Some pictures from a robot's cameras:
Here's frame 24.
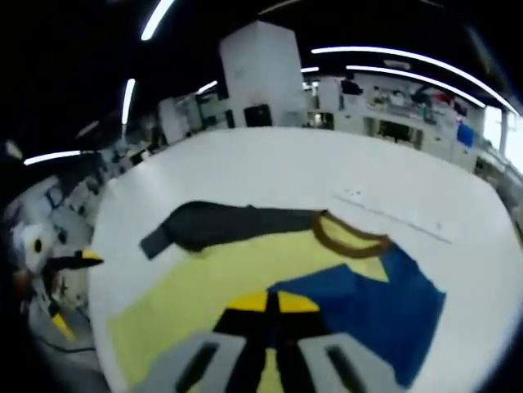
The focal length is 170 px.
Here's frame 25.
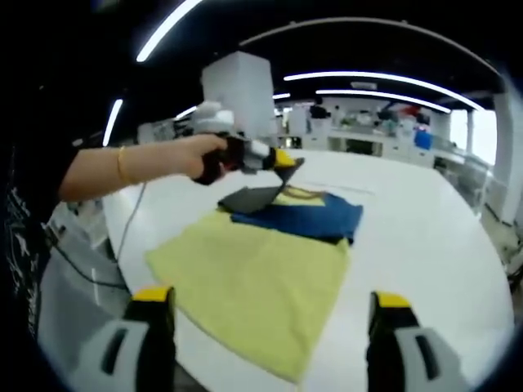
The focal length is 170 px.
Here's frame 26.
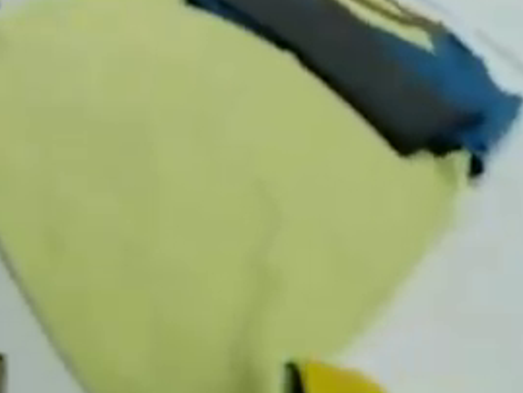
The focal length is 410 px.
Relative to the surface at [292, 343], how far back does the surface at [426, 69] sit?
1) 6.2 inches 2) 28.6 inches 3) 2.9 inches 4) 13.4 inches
1
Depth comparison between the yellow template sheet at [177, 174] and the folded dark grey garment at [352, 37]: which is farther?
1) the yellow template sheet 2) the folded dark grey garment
2
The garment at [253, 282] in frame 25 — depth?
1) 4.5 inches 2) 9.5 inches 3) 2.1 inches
2
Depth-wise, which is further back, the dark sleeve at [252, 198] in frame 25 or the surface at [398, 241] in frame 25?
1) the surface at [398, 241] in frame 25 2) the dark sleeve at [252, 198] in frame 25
2
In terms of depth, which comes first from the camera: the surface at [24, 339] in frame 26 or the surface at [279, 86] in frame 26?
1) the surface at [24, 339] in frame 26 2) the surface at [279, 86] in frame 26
1
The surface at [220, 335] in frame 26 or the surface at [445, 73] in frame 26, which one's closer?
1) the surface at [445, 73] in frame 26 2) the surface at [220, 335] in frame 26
2
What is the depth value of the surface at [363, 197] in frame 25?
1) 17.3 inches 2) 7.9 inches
1
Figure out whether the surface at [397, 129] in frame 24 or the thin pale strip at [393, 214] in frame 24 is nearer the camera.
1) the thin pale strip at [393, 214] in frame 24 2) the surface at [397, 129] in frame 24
1
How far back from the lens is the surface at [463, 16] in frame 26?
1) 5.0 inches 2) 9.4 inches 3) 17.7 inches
3
